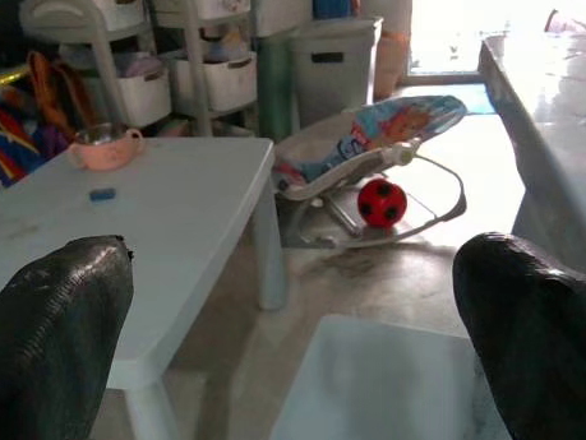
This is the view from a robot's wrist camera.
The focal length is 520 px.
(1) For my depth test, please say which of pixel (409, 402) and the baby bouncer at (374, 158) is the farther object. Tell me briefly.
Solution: Looks like the baby bouncer at (374, 158).
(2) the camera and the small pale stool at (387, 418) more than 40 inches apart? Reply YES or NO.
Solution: NO
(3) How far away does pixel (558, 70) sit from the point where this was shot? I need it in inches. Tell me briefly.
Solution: Approximately 20.7 inches.
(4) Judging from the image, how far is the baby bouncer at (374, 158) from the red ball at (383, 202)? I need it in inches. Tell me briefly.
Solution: Estimated: 5.1 inches.
